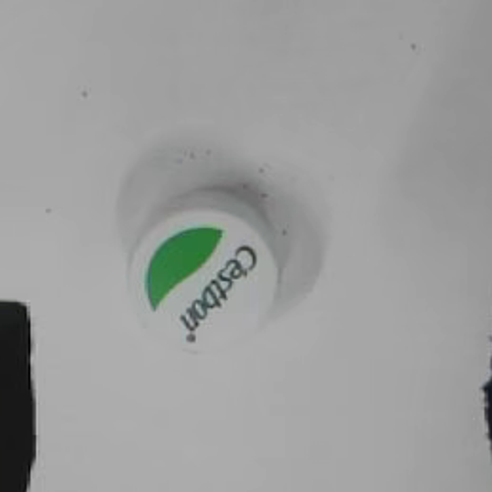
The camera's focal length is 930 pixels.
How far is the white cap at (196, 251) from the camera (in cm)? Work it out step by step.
Real span ≈ 3.1 cm
Endpoints: (179, 200), (226, 342)
Span in the image = √((226 − 179)² + (342 − 200)²) = 150 px
Distance = focal length × real span / span in the image = 930 × 3.1 / 150 = 19.2 cm
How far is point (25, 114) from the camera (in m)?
0.19
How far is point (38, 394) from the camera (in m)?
0.20
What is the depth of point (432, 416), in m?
0.21
